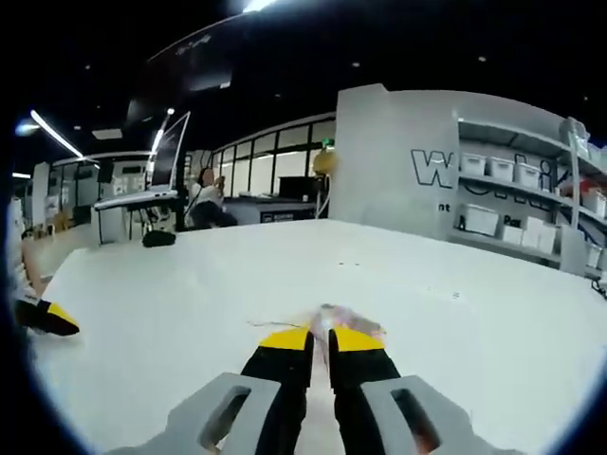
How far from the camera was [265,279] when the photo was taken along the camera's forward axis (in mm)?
309

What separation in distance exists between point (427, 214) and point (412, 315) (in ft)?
7.771

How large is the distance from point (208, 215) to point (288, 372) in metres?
2.579

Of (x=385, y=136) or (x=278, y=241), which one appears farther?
(x=385, y=136)

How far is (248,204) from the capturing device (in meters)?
2.220

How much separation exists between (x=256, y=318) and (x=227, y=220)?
2410 mm

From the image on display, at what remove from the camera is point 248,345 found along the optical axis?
16.1 centimetres

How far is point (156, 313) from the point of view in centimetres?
17.0

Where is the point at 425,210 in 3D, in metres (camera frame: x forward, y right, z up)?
(2.209, 1.356, 0.319)

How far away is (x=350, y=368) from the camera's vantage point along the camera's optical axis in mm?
65

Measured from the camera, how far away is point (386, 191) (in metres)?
2.450

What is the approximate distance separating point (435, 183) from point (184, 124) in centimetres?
251.6

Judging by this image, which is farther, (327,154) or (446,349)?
(327,154)

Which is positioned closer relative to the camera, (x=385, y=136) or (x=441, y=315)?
(x=441, y=315)

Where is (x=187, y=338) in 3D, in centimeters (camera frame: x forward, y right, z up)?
(14.8, -12.5, -10.0)

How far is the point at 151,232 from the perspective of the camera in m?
0.405

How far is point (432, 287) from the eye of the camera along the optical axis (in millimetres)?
304

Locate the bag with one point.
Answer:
[343,320]
